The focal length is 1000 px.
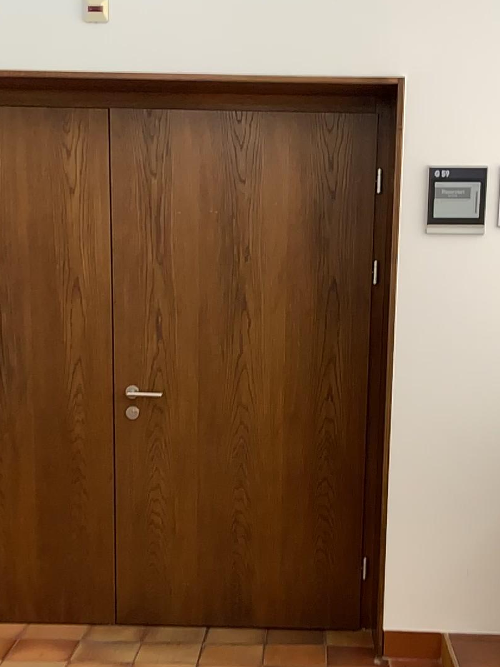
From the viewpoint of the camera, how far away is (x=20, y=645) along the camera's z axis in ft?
12.8

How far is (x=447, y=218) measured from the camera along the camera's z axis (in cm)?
368

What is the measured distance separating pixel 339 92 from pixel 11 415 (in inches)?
72.3

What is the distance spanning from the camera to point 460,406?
3.75m

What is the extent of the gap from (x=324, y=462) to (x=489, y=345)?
839 millimetres

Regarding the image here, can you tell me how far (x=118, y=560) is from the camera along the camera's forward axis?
4.16 m

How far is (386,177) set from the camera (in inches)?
157

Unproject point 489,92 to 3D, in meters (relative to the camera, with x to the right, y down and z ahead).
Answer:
(0.86, -0.86, 3.64)

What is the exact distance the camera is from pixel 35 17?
373cm

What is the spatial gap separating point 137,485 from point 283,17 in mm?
1904

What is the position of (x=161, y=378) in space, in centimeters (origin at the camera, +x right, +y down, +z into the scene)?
(-36, 18, 408)

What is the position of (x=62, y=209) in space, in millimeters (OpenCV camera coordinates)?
(-738, -486, 4038)

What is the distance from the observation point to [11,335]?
13.5 ft

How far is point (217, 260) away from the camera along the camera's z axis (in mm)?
4020

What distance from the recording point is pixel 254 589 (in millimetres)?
4143

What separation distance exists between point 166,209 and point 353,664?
1.92 meters
